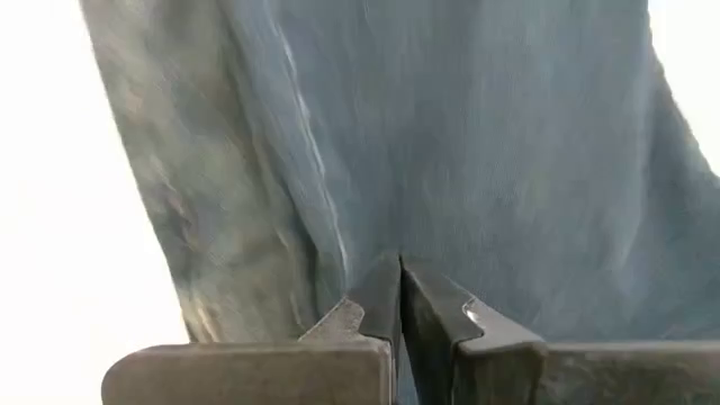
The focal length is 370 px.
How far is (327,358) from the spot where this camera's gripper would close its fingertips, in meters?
0.08

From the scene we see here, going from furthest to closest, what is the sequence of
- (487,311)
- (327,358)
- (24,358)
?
(24,358), (487,311), (327,358)

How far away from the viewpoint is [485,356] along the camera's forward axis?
47 millimetres

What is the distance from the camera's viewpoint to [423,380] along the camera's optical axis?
78 mm

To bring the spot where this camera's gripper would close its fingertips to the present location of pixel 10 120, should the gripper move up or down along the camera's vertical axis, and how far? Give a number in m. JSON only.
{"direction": "up", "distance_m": 0.053}

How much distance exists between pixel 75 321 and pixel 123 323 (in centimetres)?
1.8

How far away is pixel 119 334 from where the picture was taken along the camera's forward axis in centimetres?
14.1

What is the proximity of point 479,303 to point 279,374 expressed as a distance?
0.159 feet

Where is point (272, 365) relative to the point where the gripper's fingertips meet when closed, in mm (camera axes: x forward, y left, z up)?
(-74, 19, 4)

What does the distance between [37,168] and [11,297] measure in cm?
5.0

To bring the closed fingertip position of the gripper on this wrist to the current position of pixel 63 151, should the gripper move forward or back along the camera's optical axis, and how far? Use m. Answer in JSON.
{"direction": "forward", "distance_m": 0.028}

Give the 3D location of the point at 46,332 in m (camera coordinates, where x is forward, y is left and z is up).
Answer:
(0.138, 0.121, -0.049)

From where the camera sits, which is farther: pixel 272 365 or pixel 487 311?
pixel 487 311

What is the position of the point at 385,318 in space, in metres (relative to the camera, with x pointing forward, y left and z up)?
(0.066, -0.004, -0.020)

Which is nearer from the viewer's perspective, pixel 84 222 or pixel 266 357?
pixel 266 357

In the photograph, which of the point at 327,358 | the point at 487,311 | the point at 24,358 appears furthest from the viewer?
the point at 24,358

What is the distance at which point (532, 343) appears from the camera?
3.6 centimetres

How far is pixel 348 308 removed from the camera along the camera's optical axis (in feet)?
0.23

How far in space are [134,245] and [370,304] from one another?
116mm

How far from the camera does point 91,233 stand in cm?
14.0

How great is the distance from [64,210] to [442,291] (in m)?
0.15

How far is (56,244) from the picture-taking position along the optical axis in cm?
14.1

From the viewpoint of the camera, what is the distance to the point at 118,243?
5.57 inches

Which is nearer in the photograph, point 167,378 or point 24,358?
point 167,378

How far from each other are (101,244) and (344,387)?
0.14 metres

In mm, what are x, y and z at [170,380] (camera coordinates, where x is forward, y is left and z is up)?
(36, 19, -18)

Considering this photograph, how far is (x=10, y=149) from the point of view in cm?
14.2
